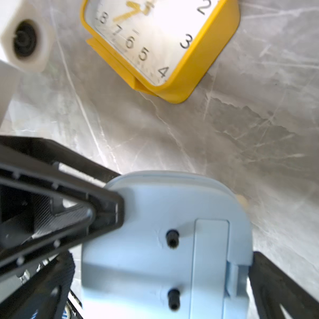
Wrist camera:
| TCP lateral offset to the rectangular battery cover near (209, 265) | 24 mm to the right. |
